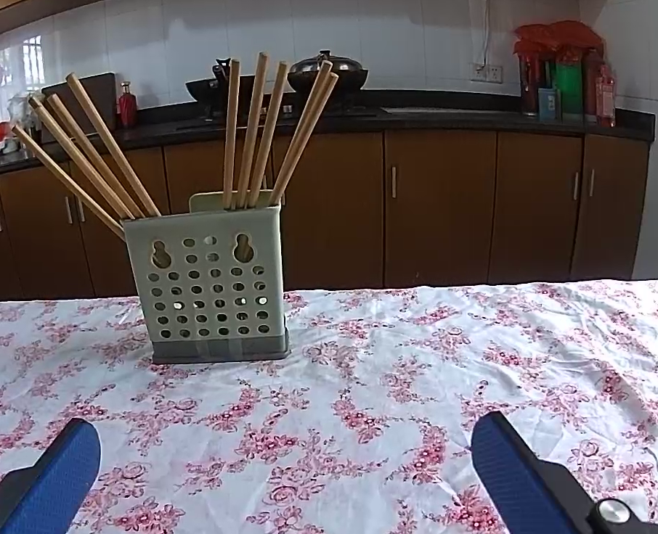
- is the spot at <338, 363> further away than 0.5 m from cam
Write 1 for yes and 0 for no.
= 0
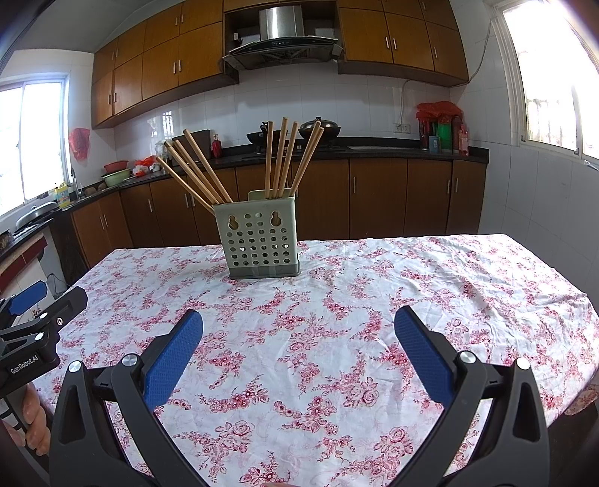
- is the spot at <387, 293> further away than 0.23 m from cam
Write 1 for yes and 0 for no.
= 1
